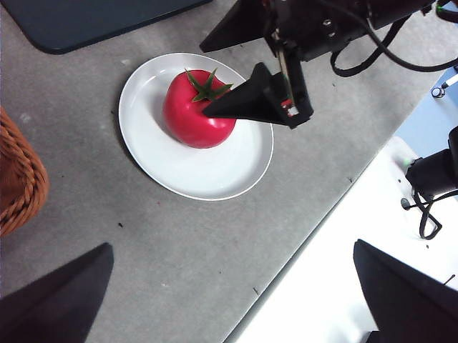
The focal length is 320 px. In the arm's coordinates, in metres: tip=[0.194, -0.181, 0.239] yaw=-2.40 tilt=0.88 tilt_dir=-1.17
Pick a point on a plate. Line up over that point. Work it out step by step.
Plate: at (186, 179)
Where the gripper would land: (149, 299)
Offset right in the image ≈ 0.025 m
Offset up in the image ≈ 0.125 m
Image right, in the arm's axes = (cos(yaw), sin(yaw)) = (cos(-2.40), sin(-2.40)) = (-0.737, -0.675)
Image up, in the arm's axes = (-sin(yaw), cos(yaw)) = (0.675, -0.737)
Move = offset right × image right + offset up × image up = 0.025 × (-0.737, -0.675) + 0.125 × (0.675, -0.737) = (0.066, -0.109) m
New position = tip + move = (0.194, -0.181) + (0.066, -0.109) = (0.260, -0.290) m
Length of the move = √(0.066² + (-0.109)²) = 0.127 m
Lined up to begin with (within 0.02 m)? 0.127 ≥ 0.02, so no
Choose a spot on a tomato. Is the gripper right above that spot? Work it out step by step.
Tomato: at (197, 110)
Where the gripper would land: (149, 299)
Offset right in the image ≈ 0.019 m
Offset up in the image ≈ 0.173 m
Image right, in the arm's axes = (cos(yaw), sin(yaw)) = (cos(-2.40), sin(-2.40)) = (-0.737, -0.675)
Image up, in the arm's axes = (-sin(yaw), cos(yaw)) = (0.675, -0.737)
Move = offset right × image right + offset up × image up = 0.019 × (-0.737, -0.675) + 0.173 × (0.675, -0.737) = (0.103, -0.140) m
New position = tip + move = (0.194, -0.181) + (0.103, -0.140) = (0.297, -0.321) m
Length of the move = √(0.103² + (-0.140)²) = 0.174 m
Lined up (within 0.02 m)? 0.174 ≥ 0.02, so no
